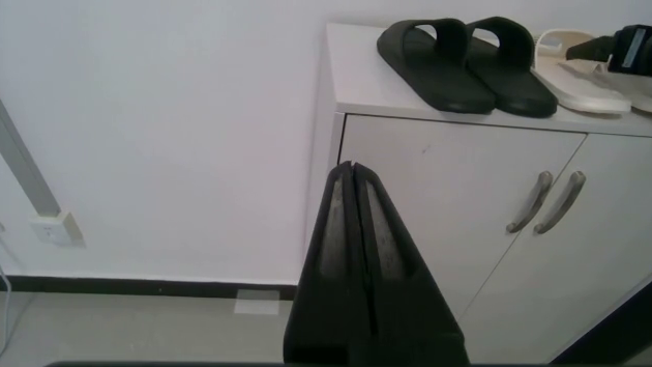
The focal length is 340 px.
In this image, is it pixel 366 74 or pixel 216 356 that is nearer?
pixel 366 74

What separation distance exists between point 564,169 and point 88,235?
843 mm

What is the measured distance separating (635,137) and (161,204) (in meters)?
0.723

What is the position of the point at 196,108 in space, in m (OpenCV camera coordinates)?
(-0.213, -0.123, 0.558)

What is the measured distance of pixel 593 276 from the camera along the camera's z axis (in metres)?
0.477

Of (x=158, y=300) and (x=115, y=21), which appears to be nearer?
(x=115, y=21)

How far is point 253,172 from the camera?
2.079 ft

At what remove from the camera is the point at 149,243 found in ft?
2.413

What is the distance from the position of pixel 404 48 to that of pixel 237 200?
0.453m

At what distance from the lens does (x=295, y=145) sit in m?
0.602

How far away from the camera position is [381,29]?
0.483 m

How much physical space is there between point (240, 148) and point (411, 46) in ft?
1.143

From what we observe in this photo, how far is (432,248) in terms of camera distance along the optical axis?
0.410 metres

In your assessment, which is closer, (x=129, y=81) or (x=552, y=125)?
(x=552, y=125)

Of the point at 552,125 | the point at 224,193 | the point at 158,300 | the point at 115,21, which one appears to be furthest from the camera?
the point at 158,300

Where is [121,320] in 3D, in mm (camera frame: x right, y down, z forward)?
(-483, 324, 791)

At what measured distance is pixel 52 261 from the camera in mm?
756

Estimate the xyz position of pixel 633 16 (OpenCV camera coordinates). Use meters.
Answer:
(0.477, -0.259, 0.531)

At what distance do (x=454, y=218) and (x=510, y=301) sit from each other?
221mm

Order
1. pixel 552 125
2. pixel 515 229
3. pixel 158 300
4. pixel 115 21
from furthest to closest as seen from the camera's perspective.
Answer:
pixel 158 300 > pixel 115 21 > pixel 515 229 > pixel 552 125

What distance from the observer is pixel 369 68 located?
34.7 centimetres

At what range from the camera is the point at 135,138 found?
0.584 meters

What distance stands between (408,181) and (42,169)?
2.151 feet
